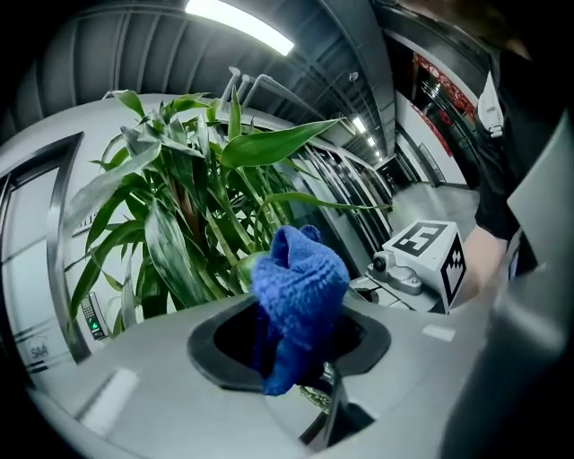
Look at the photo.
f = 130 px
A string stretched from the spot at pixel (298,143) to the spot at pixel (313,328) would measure 0.16 meters.
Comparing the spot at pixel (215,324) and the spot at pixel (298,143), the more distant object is the spot at pixel (298,143).
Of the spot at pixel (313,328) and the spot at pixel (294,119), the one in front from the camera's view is the spot at pixel (313,328).
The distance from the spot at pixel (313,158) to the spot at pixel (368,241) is 1.54 meters.
